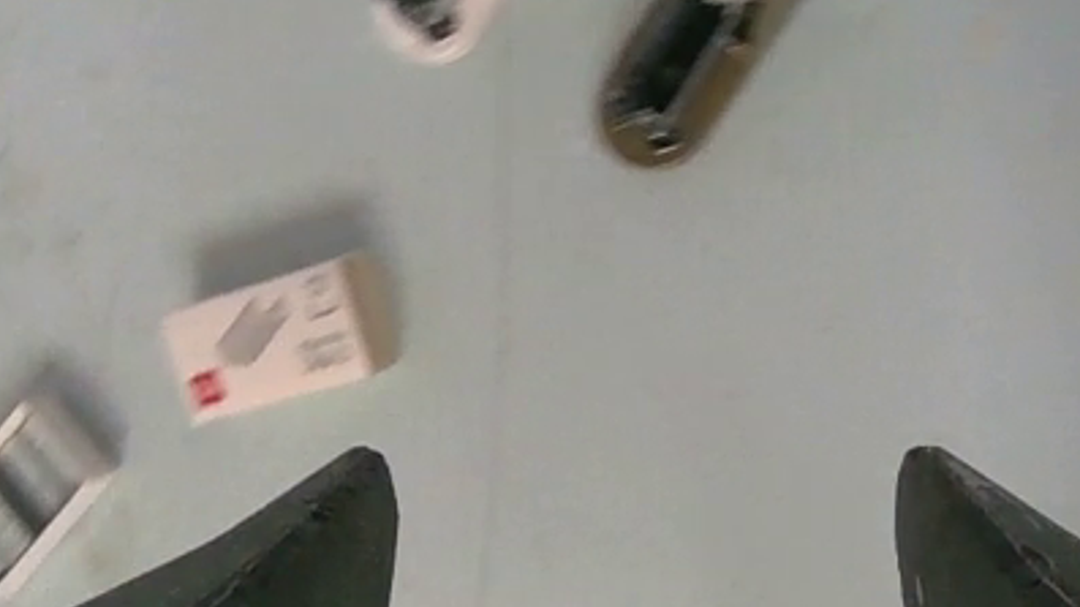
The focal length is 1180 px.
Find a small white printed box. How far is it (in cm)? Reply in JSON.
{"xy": [278, 341], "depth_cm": 29.1}
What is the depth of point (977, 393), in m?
0.27
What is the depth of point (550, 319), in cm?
29.1
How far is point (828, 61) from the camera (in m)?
0.27
